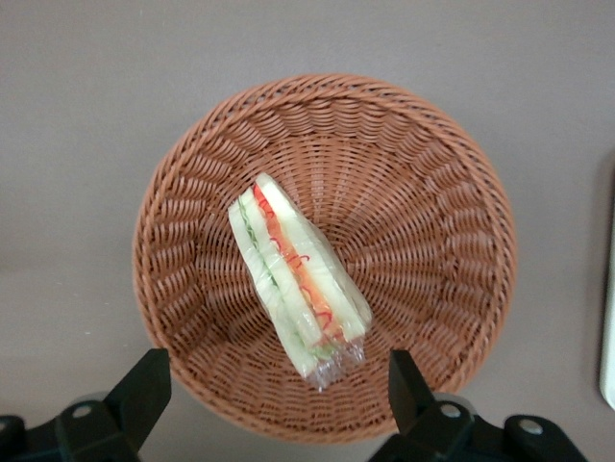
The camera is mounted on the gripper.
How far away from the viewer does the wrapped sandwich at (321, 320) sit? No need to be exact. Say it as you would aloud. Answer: Nine inches
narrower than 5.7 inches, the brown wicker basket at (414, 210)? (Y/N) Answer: N
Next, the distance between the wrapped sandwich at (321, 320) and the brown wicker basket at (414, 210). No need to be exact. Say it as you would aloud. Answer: Six inches
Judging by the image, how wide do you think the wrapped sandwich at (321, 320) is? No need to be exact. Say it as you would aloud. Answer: Two inches
